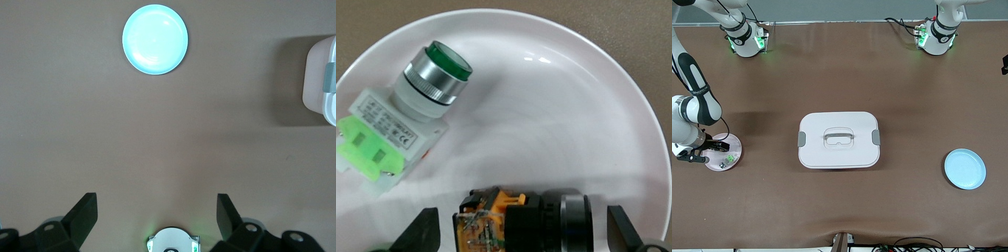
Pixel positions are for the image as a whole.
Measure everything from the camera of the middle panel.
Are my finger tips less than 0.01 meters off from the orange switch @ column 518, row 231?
nope
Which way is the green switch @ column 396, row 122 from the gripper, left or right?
left
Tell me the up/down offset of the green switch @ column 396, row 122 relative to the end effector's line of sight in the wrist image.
0.057 meters up
